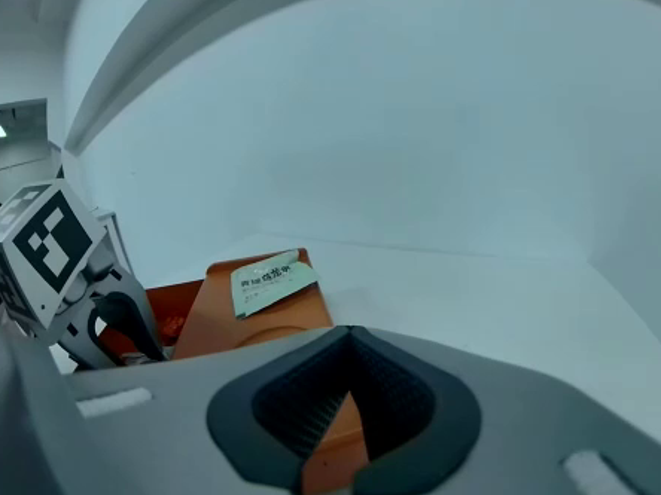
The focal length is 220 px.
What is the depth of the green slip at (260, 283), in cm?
23.6
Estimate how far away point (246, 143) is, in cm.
54.2
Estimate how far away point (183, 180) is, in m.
0.697
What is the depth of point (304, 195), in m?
0.519
